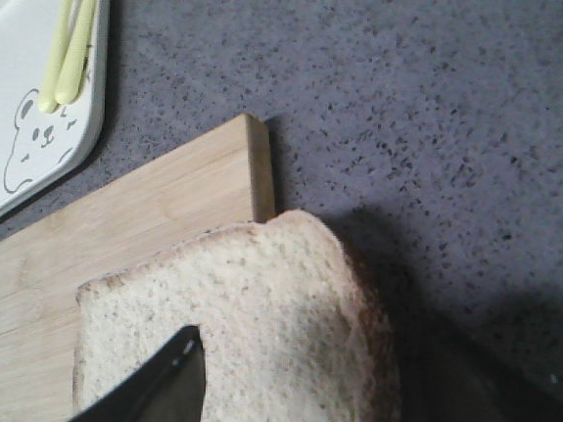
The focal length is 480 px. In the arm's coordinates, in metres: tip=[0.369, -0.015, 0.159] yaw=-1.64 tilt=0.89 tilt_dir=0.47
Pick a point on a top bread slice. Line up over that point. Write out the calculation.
Top bread slice: pixel (302, 394)
Going straight down, the gripper lands at: (367, 363)
Gap right in the image ≈ -0.023 m
Gap up in the image ≈ -0.007 m
Image right, in the arm's axes = (cos(yaw), sin(yaw)) = (cos(-1.64), sin(-1.64)) = (-0.069, -0.998)
Image up, in the arm's axes = (-sin(yaw), cos(yaw)) = (0.998, -0.069)
Move = gap right * image right + gap up * image up = -0.023 * (-0.069, -0.998) + (-0.007) * (0.998, -0.069) = (-0.005, 0.023) m
Goal = tip + move = (0.369, -0.015) + (-0.005, 0.023) = (0.364, 0.008) m
Distance to move = sqrt((-0.005)^2 + 0.023^2) = 0.024 m
Lined up to begin with (within 0.02 m)? 0.024 >= 0.02, so no
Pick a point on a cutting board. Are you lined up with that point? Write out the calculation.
Cutting board: pixel (212, 183)
Going straight down, the gripper lands at: (367, 363)
Gap right in the image ≈ -0.079 m
Gap up in the image ≈ 0.085 m
Image right, in the arm's axes = (cos(yaw), sin(yaw)) = (cos(-1.64), sin(-1.64)) = (-0.069, -0.998)
Image up, in the arm's axes = (-sin(yaw), cos(yaw)) = (0.998, -0.069)
Move = gap right * image right + gap up * image up = -0.079 * (-0.069, -0.998) + 0.085 * (0.998, -0.069) = (0.090, 0.073) m
Goal = tip + move = (0.369, -0.015) + (0.090, 0.073) = (0.459, 0.058) m
Distance to move = sqrt(0.090^2 + 0.073^2) = 0.116 m
Lined up (within 0.02 m)? 0.116 >= 0.02, so no
